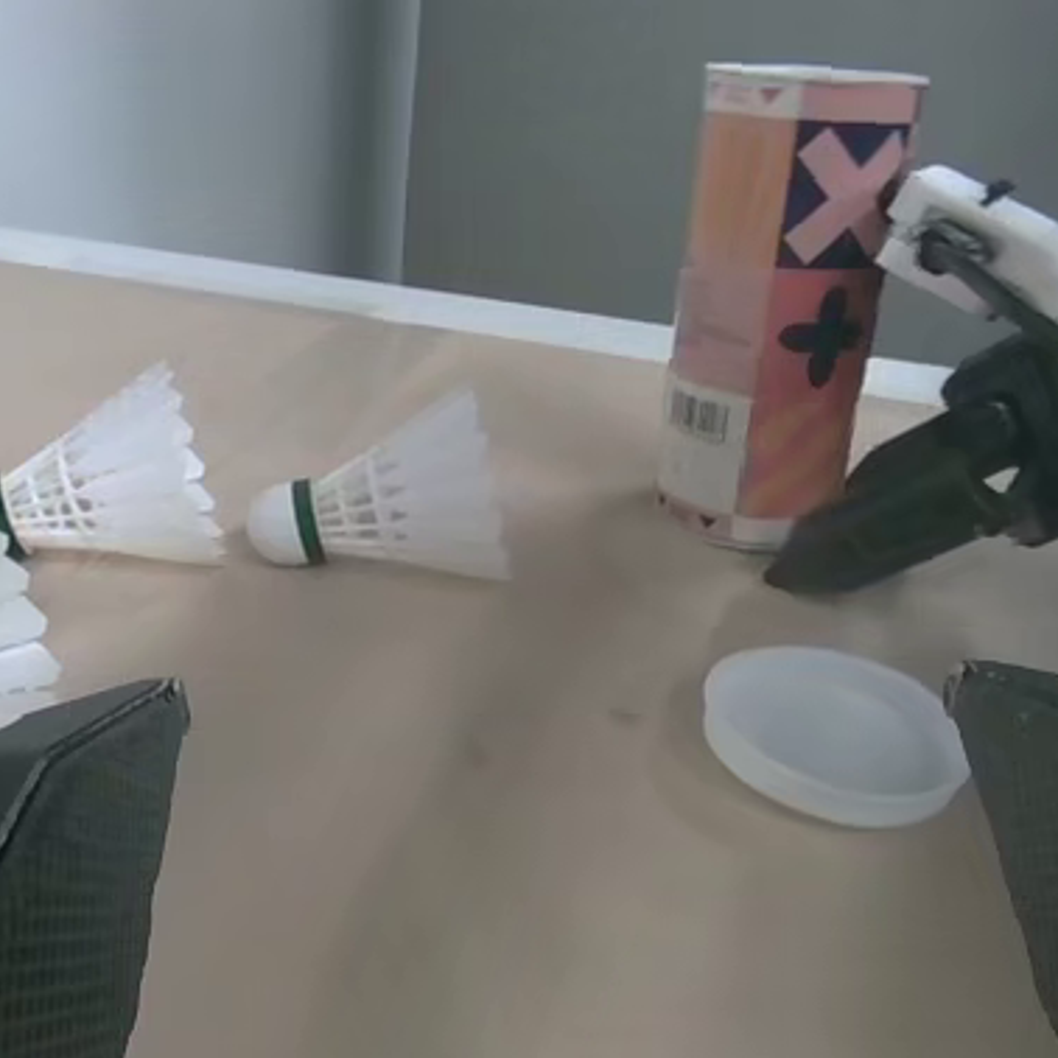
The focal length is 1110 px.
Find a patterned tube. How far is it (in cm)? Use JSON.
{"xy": [790, 295], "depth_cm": 35.0}
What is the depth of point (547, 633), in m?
0.337
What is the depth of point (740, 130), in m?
0.342
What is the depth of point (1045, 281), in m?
0.307
